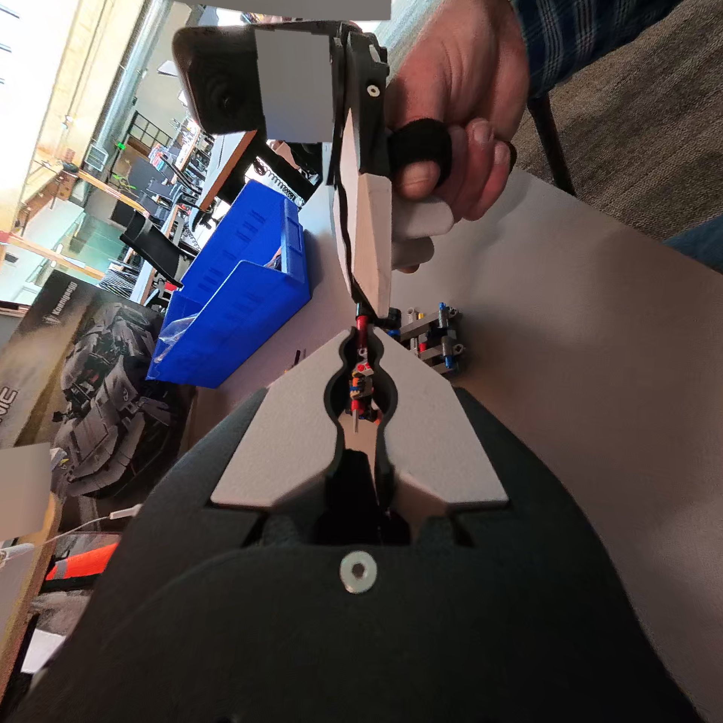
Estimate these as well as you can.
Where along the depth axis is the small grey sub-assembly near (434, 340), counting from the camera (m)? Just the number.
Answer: 0.232
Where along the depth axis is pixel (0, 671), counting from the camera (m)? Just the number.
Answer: 0.211
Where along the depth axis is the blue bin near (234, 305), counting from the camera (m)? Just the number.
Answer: 0.385
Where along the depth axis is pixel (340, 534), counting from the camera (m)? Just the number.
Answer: 0.230
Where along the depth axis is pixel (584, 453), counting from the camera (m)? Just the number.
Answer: 0.156
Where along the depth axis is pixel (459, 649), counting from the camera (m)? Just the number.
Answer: 0.041
